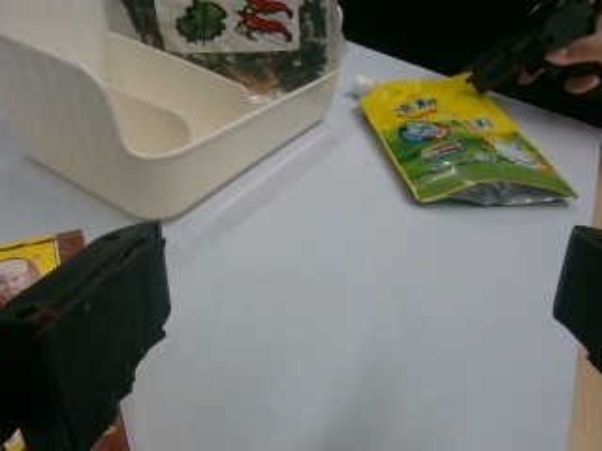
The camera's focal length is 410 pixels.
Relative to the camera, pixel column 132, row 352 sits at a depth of 0.076 m.
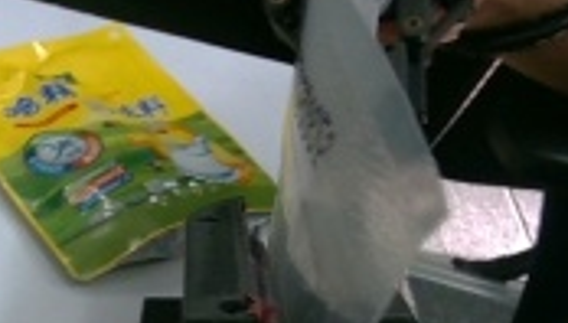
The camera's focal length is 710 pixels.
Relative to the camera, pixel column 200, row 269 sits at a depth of 0.092 m.
